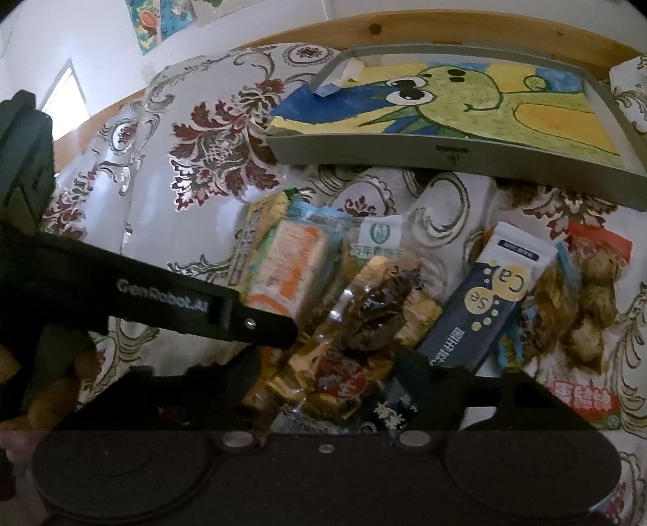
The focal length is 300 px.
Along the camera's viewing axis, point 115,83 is 651 mm out.
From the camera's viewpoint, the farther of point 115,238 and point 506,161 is point 115,238.
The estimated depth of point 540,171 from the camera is 171 mm.
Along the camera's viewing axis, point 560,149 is 193 mm out.
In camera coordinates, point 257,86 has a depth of 323 mm.
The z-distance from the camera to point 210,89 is 323 mm.
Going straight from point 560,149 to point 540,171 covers 71 mm.
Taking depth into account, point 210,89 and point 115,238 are 227 mm apart.
